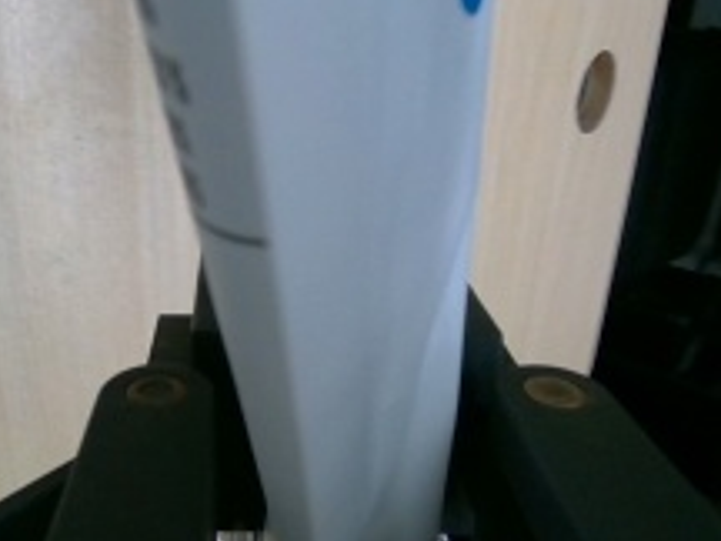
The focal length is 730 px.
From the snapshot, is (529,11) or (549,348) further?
(549,348)

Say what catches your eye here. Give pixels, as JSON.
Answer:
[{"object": "white packet", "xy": [332, 135]}]

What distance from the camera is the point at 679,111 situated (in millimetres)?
1186

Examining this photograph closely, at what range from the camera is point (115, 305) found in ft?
0.747

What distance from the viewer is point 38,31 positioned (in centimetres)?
18.0

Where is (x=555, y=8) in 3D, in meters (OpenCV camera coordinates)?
(0.099, -0.136, 0.385)

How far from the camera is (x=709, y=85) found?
48.36 inches

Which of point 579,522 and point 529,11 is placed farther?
point 529,11

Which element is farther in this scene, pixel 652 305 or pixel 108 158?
pixel 652 305

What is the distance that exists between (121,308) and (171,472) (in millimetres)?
179

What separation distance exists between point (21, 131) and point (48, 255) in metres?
0.038

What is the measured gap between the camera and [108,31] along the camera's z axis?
0.195 m

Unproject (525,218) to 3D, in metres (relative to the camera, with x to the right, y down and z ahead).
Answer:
(0.092, -0.030, 0.433)

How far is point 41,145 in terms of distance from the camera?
19.1 cm

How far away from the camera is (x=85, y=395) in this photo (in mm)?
230

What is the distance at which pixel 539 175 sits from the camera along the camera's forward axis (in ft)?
1.414

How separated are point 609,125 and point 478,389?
44.3 cm

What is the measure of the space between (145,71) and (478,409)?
16.7 cm
